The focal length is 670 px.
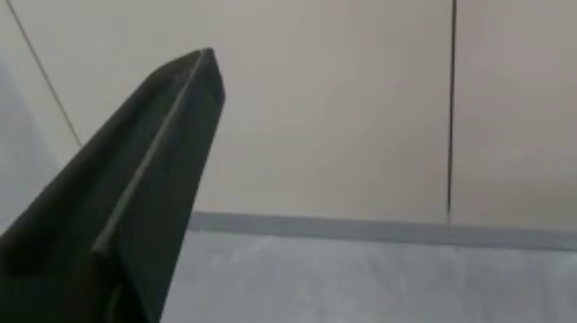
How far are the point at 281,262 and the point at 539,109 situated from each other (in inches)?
15.98

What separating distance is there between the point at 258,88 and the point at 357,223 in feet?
0.92

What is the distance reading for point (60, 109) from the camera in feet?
2.33

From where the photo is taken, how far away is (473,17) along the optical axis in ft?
1.70

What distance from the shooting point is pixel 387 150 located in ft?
2.14

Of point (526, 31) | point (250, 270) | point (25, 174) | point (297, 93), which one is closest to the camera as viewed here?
point (526, 31)

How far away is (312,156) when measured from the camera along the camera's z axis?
26.90 inches

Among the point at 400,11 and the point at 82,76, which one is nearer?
the point at 400,11

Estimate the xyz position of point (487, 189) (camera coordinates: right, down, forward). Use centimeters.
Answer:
(20.5, 3.1, 66.5)

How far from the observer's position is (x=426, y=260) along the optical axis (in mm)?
823

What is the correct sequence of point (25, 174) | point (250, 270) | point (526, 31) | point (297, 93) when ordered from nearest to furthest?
point (526, 31) → point (297, 93) → point (25, 174) → point (250, 270)

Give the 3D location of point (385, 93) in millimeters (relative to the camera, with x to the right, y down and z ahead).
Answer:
(88, -62, 600)

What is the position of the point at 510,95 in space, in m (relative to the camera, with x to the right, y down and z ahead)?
(0.198, -0.058, 0.569)

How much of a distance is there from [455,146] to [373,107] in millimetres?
92

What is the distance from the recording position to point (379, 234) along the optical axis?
33.24 inches

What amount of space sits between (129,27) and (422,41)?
0.26m

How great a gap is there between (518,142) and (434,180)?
10.3 centimetres

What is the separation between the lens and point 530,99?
56.6cm

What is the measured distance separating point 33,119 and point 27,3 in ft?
0.50

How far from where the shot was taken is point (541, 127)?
589 mm

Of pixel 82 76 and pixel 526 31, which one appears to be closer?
pixel 526 31

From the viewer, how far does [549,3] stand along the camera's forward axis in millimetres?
491
